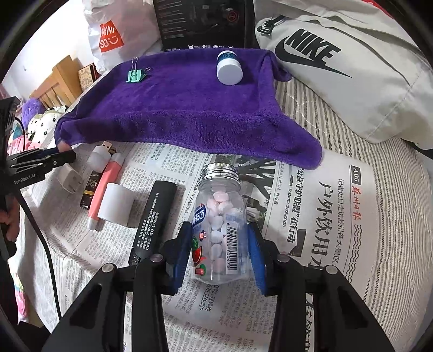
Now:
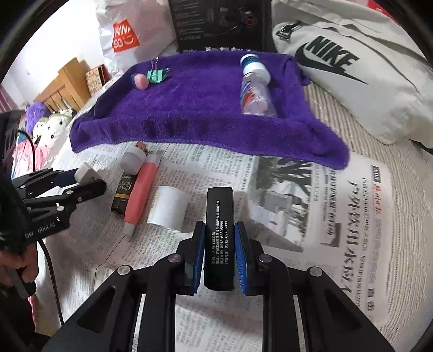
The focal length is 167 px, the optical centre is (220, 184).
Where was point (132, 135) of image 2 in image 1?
[103, 135]
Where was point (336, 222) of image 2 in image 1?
[299, 228]
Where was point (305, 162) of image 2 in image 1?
[268, 161]
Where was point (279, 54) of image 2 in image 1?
[258, 50]
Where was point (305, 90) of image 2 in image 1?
[283, 86]
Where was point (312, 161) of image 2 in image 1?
[276, 159]
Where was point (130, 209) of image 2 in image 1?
[93, 205]
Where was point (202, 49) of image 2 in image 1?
[185, 48]
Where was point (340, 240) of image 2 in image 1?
[303, 249]
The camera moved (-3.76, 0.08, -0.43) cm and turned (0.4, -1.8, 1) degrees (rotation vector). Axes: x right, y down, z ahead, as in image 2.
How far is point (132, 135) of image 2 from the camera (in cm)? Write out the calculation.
Same point in image 1: (103, 135)
Lens distortion: too large to triangulate
Depth by eye ≈ 18.5 cm
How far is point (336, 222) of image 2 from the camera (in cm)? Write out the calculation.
Same point in image 1: (299, 228)
Lens distortion: too large to triangulate
Depth by eye ≈ 12.3 cm
